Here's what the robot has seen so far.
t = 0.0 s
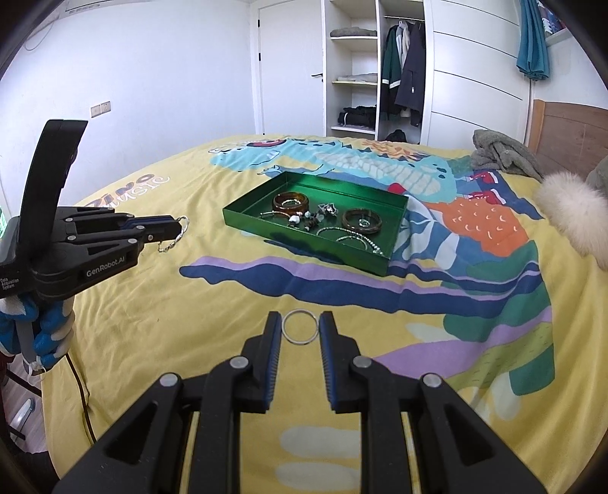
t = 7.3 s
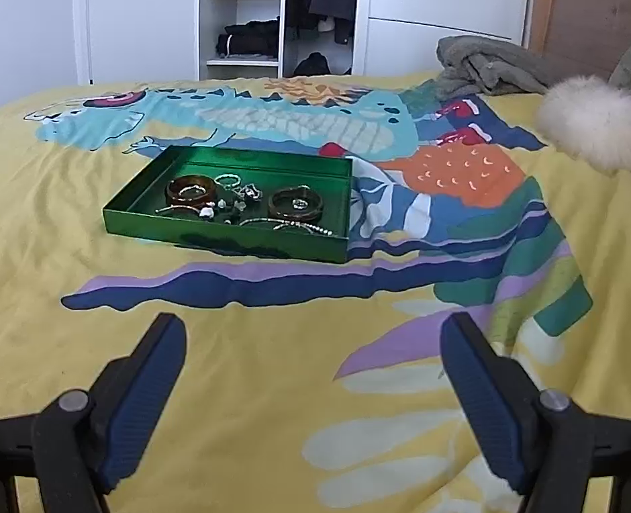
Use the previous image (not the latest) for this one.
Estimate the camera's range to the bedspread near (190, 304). 28.1 cm
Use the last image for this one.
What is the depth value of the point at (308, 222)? 52.6 cm
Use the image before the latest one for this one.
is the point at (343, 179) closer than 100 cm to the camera yes
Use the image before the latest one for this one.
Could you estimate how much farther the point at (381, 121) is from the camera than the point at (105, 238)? 128.8 cm
